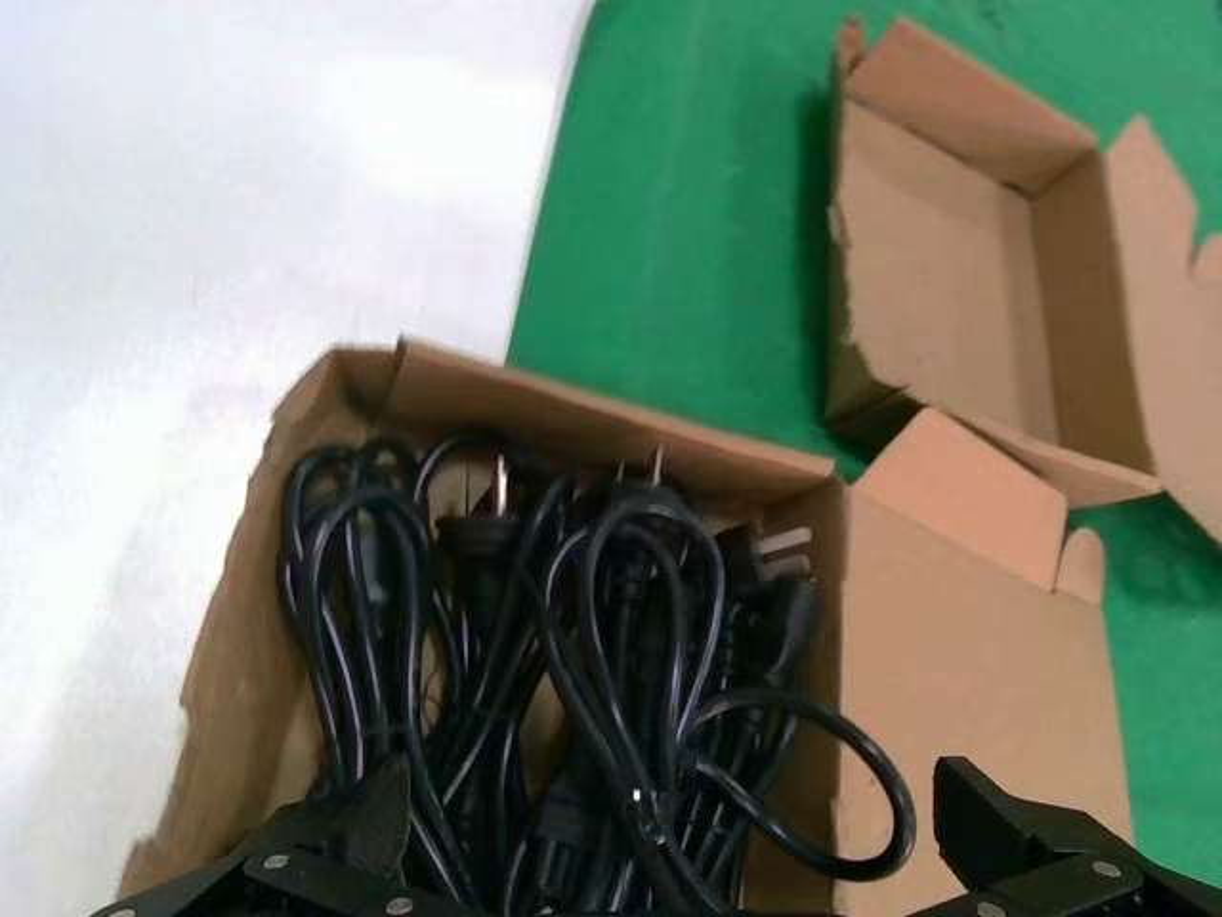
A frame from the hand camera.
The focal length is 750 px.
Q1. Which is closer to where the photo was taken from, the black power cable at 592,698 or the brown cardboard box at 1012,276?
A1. The black power cable.

